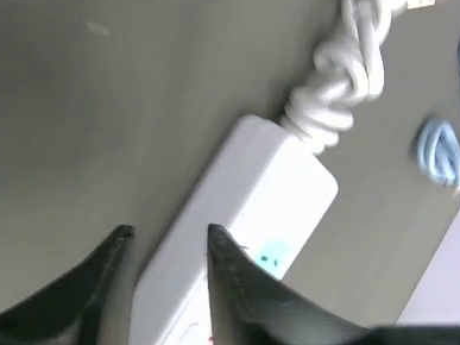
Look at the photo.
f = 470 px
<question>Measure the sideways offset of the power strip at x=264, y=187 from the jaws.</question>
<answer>40 millimetres right.</answer>
